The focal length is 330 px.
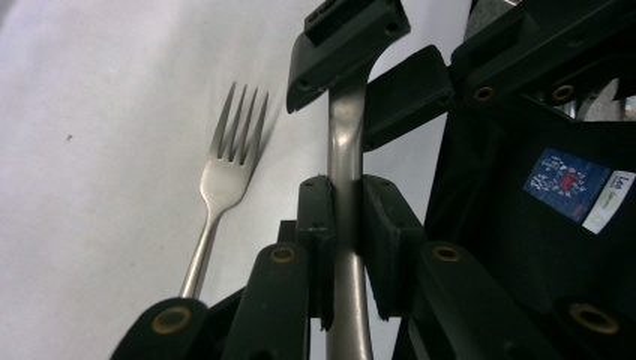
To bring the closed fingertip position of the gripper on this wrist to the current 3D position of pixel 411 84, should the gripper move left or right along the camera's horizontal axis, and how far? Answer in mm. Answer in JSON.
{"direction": "right", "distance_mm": 20}

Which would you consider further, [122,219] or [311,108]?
[311,108]

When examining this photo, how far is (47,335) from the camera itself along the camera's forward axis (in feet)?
0.469

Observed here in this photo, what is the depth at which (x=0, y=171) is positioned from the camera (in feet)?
0.481

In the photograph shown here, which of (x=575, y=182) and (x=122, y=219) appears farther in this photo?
(x=575, y=182)

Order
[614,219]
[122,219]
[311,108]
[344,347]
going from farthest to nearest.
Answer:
1. [614,219]
2. [311,108]
3. [122,219]
4. [344,347]

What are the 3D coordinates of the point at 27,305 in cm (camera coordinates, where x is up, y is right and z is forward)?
(-5.5, -12.8, 14.3)

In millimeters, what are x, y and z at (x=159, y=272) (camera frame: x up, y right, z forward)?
(-44, -76, 157)

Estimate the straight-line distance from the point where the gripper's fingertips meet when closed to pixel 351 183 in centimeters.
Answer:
2.4

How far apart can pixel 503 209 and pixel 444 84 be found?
0.192 m

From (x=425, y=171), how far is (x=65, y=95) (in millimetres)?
196

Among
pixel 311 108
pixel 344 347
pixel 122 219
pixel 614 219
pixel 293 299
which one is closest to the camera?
pixel 293 299

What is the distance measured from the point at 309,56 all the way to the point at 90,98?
0.441ft

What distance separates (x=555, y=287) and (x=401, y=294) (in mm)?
218

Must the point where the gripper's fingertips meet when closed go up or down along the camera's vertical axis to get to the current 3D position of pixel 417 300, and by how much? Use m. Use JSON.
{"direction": "down", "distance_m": 0.018}

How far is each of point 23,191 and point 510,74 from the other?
0.201 meters

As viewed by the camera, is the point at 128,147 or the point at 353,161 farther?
the point at 128,147

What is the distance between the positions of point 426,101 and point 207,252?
0.125 meters

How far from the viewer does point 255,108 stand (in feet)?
0.584

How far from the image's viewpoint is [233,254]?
0.166 metres

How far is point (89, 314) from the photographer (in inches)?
5.81

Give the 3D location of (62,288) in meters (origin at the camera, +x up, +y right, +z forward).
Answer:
(-0.049, -0.116, 0.147)

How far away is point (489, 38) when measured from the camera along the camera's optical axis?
0.331 ft

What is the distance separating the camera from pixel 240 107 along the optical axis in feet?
0.578

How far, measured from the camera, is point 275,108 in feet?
0.593

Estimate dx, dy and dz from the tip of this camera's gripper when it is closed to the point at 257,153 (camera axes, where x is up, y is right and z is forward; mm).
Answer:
(22, -42, 62)

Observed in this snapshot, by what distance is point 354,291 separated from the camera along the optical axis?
0.298 ft
